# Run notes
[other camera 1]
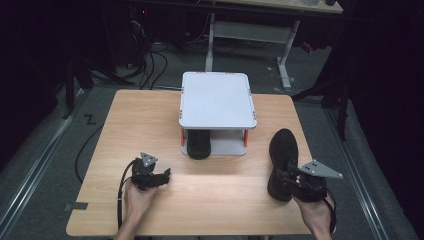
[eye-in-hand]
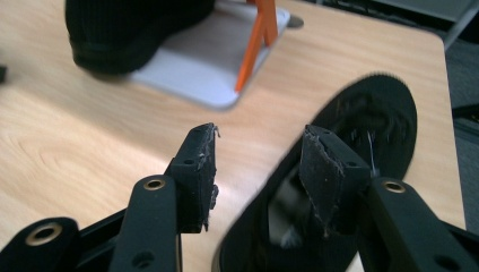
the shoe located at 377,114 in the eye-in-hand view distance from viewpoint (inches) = 9
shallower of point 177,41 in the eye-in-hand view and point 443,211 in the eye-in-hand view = point 443,211 in the eye-in-hand view
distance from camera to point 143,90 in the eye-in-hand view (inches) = 12
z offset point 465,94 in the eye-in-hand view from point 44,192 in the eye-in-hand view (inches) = 42
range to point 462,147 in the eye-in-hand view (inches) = 42
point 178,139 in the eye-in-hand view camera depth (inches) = 11
